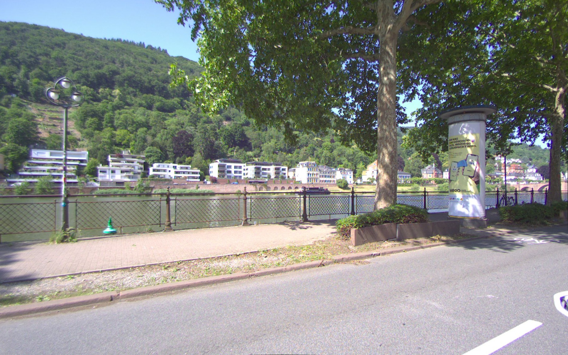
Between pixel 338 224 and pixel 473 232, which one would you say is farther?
pixel 473 232

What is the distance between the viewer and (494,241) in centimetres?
804

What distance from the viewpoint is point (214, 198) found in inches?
377

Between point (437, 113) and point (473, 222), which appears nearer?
point (473, 222)

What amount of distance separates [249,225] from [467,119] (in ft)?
28.8

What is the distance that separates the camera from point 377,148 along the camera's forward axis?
29.8 ft

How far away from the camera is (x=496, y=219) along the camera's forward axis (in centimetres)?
1198

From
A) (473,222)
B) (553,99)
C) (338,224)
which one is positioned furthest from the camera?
(553,99)

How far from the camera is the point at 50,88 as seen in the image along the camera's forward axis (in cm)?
702

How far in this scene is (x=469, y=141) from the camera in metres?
10.8

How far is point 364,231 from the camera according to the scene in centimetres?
732

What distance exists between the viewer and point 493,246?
24.3 ft

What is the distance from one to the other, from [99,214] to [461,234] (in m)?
10.5

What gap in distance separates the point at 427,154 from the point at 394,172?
16.3 m

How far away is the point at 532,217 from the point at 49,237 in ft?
55.5

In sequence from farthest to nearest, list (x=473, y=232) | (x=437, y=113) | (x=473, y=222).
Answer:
1. (x=437, y=113)
2. (x=473, y=222)
3. (x=473, y=232)

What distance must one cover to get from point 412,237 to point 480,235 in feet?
9.04

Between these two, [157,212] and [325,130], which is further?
[325,130]

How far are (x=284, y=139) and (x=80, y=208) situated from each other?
6607mm

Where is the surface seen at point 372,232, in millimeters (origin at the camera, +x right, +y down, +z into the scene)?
(2220, 1308, 7532)

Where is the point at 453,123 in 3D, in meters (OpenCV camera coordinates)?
(6.36, -2.05, 11.08)

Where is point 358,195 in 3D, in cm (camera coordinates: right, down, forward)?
(324, 67, 1294)

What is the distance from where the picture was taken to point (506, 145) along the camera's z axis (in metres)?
20.9
